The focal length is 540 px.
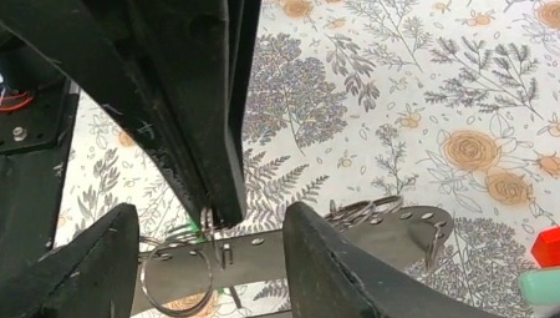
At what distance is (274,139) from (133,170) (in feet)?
0.41

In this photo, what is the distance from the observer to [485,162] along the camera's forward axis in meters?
0.42

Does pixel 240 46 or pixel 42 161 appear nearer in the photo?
pixel 240 46

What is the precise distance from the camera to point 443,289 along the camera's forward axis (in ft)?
1.20

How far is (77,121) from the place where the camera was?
504mm

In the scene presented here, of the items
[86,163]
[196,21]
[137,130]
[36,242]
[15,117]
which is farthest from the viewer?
[15,117]

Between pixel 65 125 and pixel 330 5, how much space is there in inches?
11.61

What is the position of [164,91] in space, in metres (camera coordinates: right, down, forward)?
(-0.030, -0.017, 0.136)

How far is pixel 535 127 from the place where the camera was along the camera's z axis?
43.8 centimetres

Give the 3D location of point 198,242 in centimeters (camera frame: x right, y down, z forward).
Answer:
(-2.7, 2.7, 17.2)

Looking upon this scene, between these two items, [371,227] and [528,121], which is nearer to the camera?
[371,227]

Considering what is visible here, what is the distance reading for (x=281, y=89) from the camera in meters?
0.50

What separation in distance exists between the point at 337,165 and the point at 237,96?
272mm

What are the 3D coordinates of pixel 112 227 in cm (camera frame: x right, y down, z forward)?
(-3.7, 1.5, 11.6)

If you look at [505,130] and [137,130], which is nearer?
[137,130]

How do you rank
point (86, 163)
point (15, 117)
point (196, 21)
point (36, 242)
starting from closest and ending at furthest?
point (196, 21)
point (36, 242)
point (86, 163)
point (15, 117)

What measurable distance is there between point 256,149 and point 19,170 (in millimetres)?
221

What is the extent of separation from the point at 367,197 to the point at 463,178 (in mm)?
71

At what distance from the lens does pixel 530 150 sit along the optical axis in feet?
1.40

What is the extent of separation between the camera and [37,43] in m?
0.11

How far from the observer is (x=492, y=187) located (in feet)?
1.34

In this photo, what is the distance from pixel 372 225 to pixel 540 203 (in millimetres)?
262

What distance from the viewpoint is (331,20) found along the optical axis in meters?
0.55
